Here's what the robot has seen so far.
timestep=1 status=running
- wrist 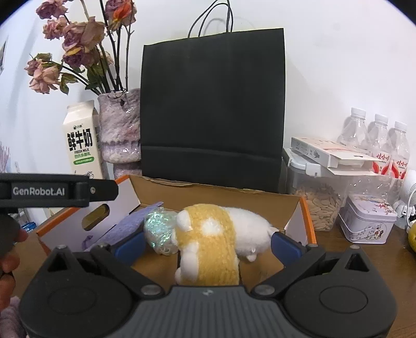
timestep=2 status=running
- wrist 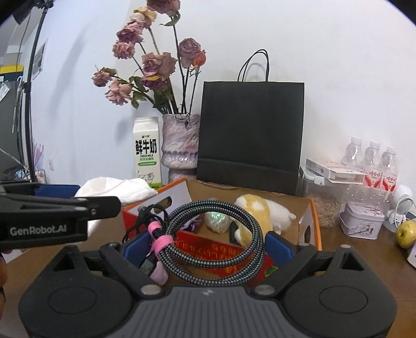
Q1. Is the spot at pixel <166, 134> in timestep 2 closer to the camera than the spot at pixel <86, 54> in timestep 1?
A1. no

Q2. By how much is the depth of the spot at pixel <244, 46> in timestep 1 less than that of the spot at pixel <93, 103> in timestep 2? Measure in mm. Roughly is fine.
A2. 530 mm

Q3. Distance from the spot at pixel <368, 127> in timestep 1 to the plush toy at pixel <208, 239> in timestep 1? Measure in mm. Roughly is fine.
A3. 392 mm

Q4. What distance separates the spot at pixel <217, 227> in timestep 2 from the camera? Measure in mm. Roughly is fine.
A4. 371 mm

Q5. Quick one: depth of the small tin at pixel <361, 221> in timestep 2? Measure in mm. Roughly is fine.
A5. 335 mm

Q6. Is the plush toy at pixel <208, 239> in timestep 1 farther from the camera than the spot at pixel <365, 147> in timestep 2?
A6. no

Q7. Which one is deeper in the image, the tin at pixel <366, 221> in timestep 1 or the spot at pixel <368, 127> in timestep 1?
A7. the spot at pixel <368, 127> in timestep 1

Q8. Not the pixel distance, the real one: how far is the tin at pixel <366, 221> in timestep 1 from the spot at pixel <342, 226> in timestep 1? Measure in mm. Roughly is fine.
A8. 57 mm

